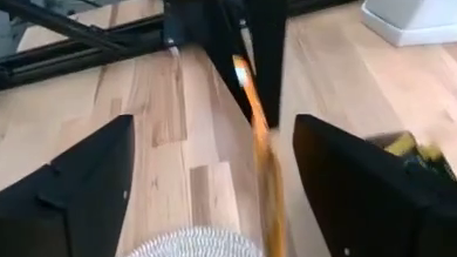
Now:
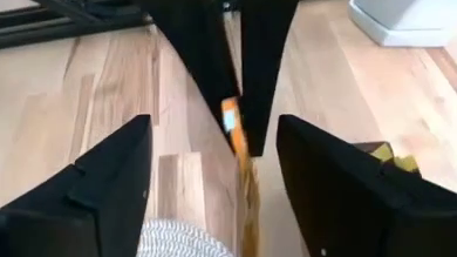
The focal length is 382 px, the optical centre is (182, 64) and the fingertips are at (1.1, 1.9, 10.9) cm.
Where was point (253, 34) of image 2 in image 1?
[258, 17]
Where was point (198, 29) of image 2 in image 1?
[211, 16]
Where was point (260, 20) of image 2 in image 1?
[261, 2]
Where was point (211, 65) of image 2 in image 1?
[225, 47]
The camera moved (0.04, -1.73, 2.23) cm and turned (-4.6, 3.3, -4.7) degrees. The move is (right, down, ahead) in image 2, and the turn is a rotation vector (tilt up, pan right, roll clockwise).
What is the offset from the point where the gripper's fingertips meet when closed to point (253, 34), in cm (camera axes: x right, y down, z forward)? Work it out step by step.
In image 1: (258, 17)
Lens distortion: small
Corrected for the turn = (258, 17) rotated by (4.6, -3.3, 4.7) degrees = (241, -8)
Parallax in y = -8 − 34 = -42 px
Pixels from centre = -8 − 64 = -72 px
Depth = (focal length × move down − pixels from centre × move ahead) / parallax = (382 × (-1.73) − (-72) × 2.23) / (-42) = (-660.86 − (-160.56)) / (-42) = -500.3 / (-42) = 11.9 cm
Right of the camera = (x − centre x) × depth / focal length = (253 − 182) × 11.9 / 382 = 2.2 cm
Down from the camera = (y − centre y) × depth / focal length = (34 − 64) × 11.9 / 382 = -0.9 cm
Offset = (right, down, depth) − fingertips = (2.2, -0.9, 11.9) − (1.1, 1.9, 10.9) = (1.1, -2.8, 1.0) cm
Is that point where the fingertips would close? no
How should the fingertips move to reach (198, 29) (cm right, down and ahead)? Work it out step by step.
In image 1: (211, 16)
Lens distortion: small
Corrected for the turn = (211, 16) rotated by (4.6, -3.3, 4.7) degrees = (194, -14)
Parallax in y = -14 − 29 = -43 px
Pixels from centre = -14 − 64 = -78 px
Depth = (focal length × move down − pixels from centre × move ahead) / parallax = (382 × (-1.73) − (-78) × 2.23) / (-43) = (-660.86 − (-173.94)) / (-43) = -486.92 / (-43) = 11.3 cm
Right of the camera = (x − centre x) × depth / focal length = (198 − 182) × 11.3 / 382 = 0.5 cm
Down from the camera = (y − centre y) × depth / focal length = (29 − 64) × 11.3 / 382 = -1.0 cm
Offset = (right, down, depth) − fingertips = (0.5, -1.0, 11.3) − (1.1, 1.9, 10.9) = (-0.6, -2.9, 0.4) cm
Is that point where the fingertips would close? no
